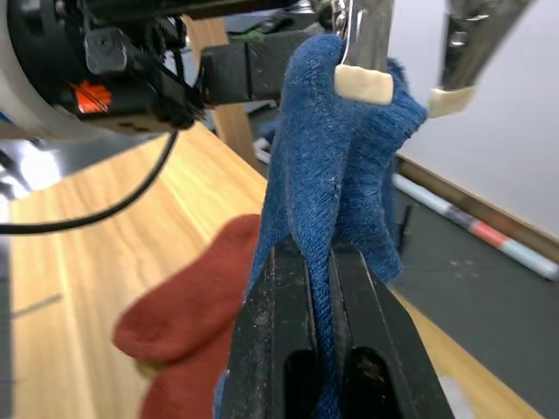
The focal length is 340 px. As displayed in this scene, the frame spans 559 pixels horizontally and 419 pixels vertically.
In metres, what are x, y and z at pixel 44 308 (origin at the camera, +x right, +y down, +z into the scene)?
(-0.228, 0.099, 0.328)

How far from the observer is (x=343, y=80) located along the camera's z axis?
97 mm

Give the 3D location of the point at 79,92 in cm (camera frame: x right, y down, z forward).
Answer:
(-7.0, -4.0, 11.8)

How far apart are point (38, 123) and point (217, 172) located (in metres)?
0.33

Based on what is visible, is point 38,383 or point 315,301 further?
point 38,383

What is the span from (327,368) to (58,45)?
127 millimetres

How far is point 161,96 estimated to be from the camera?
0.12 meters

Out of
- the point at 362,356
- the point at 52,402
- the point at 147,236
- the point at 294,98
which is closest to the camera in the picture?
the point at 362,356

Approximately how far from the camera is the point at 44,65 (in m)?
0.12

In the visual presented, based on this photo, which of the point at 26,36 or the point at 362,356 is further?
the point at 26,36

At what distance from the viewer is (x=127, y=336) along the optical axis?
27.1 cm

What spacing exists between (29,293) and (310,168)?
0.38 metres

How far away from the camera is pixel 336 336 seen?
0.214 ft

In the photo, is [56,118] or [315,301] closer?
[315,301]

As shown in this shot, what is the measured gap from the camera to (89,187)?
0.48 metres

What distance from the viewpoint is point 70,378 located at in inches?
10.66

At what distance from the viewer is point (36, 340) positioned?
30.2cm

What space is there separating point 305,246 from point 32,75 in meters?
0.11

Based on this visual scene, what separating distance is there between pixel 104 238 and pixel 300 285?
38.1 cm

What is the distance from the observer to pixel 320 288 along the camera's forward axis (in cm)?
7.4

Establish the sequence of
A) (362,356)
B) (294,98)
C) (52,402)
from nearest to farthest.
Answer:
1. (362,356)
2. (294,98)
3. (52,402)

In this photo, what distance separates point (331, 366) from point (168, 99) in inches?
4.13

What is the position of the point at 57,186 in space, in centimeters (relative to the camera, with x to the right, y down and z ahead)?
(-32.2, -3.0, 49.0)
